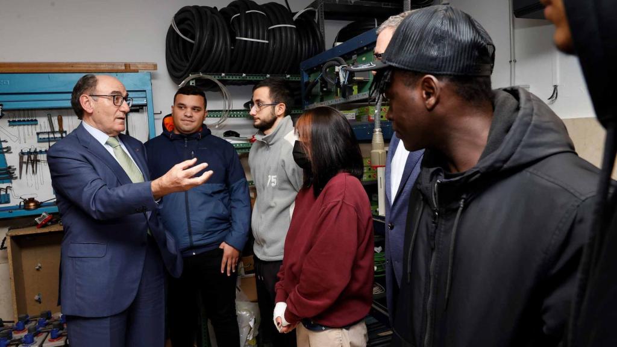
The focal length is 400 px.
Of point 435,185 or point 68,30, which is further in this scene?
point 68,30

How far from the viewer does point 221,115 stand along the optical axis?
3.57 m

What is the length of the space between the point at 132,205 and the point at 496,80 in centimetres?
271

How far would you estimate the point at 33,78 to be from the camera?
3059 millimetres

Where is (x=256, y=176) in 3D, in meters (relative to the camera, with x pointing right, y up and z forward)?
(-0.33, -0.02, 2.56)

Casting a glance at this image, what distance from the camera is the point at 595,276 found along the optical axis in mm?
405

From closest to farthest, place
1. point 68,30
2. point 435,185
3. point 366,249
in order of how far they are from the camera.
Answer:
point 435,185
point 366,249
point 68,30

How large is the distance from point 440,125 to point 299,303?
93cm

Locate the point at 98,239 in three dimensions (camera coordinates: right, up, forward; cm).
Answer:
(-99, -31, 187)

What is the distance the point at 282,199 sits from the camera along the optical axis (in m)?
2.34

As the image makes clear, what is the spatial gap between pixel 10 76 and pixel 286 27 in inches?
86.2

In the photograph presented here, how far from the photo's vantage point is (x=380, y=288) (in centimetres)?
260

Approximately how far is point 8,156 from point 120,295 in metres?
2.16

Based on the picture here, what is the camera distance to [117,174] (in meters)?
1.96

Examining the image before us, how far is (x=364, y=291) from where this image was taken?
1545 millimetres

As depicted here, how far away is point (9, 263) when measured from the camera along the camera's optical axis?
2.89 metres

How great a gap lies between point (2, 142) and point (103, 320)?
2.21 metres

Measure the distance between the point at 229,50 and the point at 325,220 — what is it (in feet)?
7.61

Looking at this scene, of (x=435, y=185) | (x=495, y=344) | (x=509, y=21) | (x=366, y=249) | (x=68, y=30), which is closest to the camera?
(x=495, y=344)

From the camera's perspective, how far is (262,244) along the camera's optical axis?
2.44 meters

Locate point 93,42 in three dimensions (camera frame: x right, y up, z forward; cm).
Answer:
(-192, 117, 353)

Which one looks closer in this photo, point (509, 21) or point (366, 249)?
point (366, 249)
